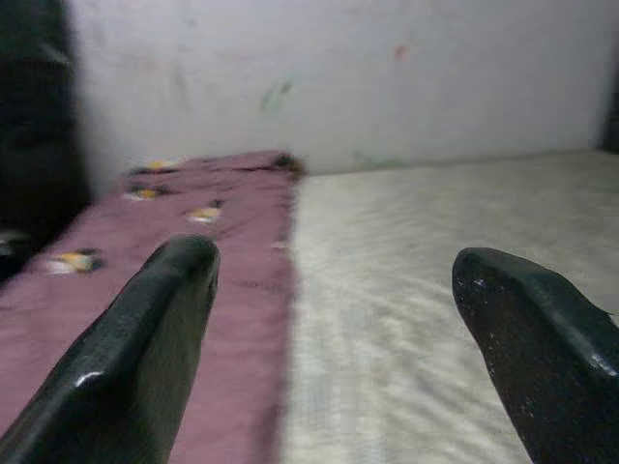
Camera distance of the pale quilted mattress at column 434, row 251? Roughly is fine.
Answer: 86 cm
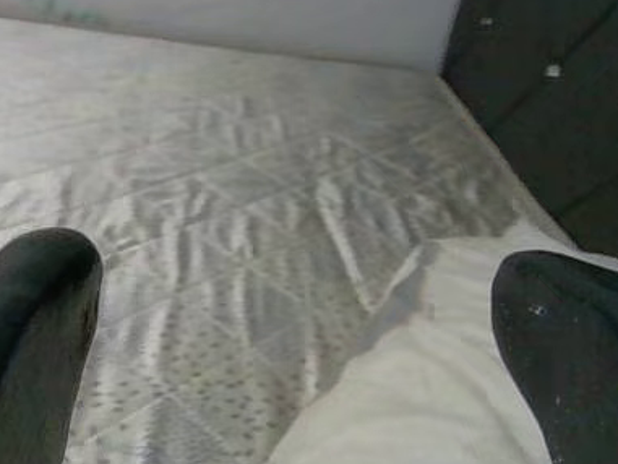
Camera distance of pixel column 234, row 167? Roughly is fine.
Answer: 92 cm
